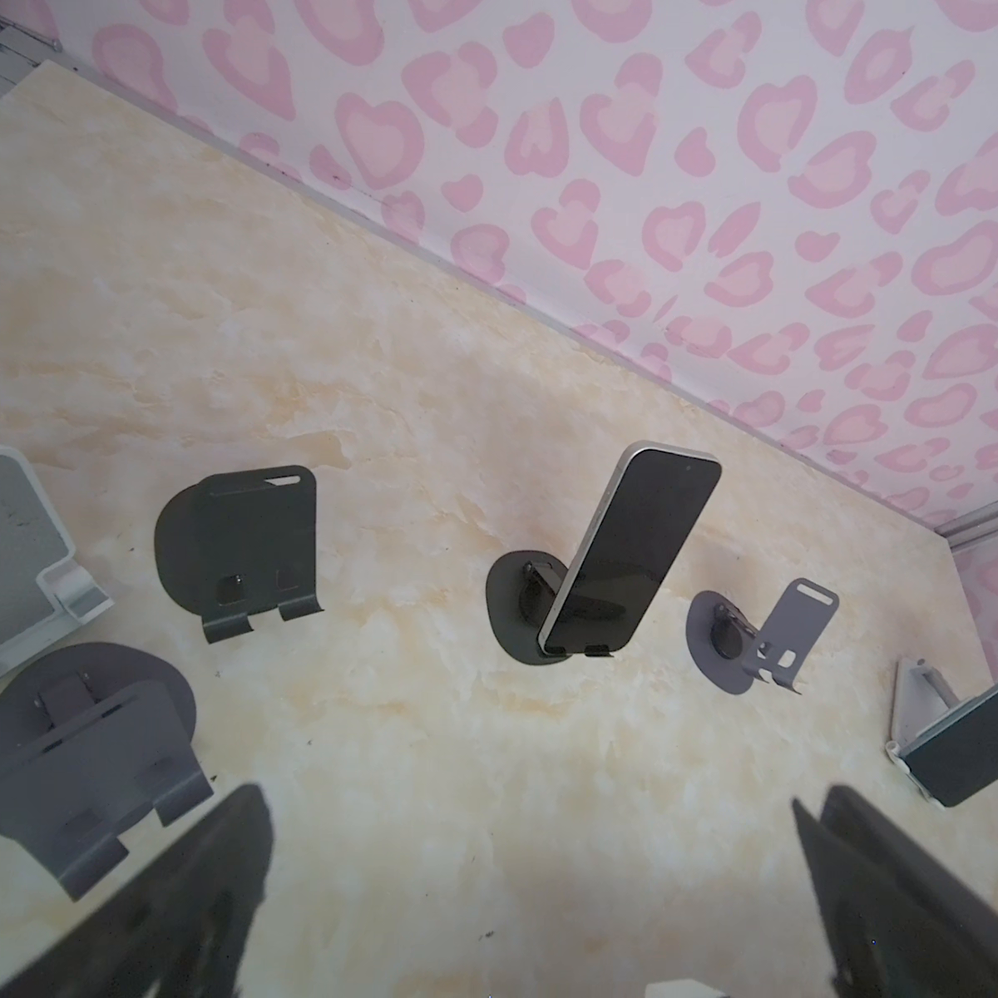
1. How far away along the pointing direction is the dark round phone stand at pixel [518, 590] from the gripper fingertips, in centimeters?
28.3
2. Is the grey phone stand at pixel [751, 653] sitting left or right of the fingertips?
right
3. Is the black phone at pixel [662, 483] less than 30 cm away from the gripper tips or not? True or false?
true
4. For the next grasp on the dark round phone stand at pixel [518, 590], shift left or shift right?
left
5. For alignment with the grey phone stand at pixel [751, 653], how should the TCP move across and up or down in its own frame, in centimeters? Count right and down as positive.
[17.3, 21.1]
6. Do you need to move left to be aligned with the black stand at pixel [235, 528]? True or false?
true
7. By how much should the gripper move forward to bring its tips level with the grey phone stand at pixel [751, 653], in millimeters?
279
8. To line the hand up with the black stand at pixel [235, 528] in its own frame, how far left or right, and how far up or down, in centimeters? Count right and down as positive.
[-14.8, 4.9]
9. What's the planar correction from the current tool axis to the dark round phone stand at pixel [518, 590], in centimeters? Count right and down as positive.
[-1.1, 15.7]
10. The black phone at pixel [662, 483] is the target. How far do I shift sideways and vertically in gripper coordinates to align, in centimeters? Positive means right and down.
[7.3, 4.6]
